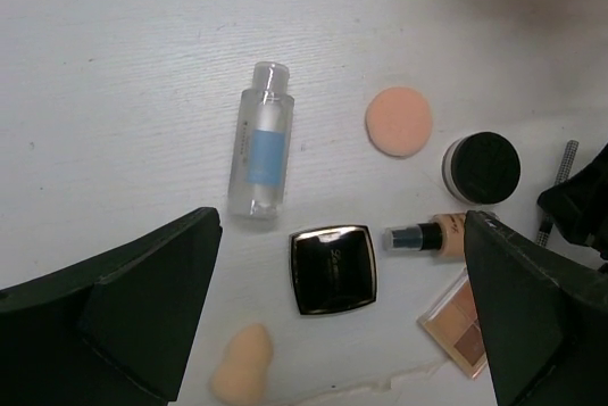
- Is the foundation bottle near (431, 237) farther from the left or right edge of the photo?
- left
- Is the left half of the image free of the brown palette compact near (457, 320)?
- yes
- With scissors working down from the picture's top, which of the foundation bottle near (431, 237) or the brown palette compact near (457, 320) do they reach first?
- the foundation bottle
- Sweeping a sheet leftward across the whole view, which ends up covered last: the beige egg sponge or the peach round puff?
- the beige egg sponge
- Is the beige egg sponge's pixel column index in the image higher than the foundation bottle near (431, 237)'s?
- no
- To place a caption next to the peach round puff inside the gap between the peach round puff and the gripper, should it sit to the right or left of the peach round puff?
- left
